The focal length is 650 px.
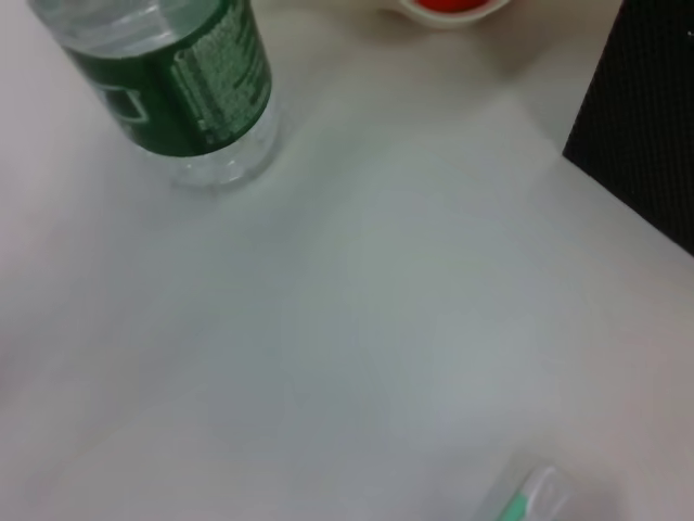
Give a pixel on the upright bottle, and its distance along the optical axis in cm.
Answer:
(183, 87), 20.1 cm

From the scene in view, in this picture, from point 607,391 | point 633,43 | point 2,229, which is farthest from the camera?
point 2,229

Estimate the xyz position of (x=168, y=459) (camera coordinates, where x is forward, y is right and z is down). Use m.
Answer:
(0.221, -0.062, 0.066)

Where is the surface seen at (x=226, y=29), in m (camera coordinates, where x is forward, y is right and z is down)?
(0.195, -0.038, -0.069)

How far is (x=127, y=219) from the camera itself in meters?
0.258

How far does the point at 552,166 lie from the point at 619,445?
0.337 ft

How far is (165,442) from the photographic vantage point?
223mm

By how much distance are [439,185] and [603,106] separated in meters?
0.064

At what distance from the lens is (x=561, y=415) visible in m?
0.215

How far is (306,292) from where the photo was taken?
0.239 metres

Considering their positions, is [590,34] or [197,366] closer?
[197,366]

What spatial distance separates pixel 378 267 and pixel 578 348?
74 mm

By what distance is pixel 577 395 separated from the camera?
217mm

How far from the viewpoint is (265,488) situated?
0.215 meters

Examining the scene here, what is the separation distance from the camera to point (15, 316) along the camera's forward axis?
24.6cm

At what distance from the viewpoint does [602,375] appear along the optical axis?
0.717 ft

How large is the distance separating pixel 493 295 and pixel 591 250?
39 millimetres

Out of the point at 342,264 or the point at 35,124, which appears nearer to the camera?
the point at 342,264
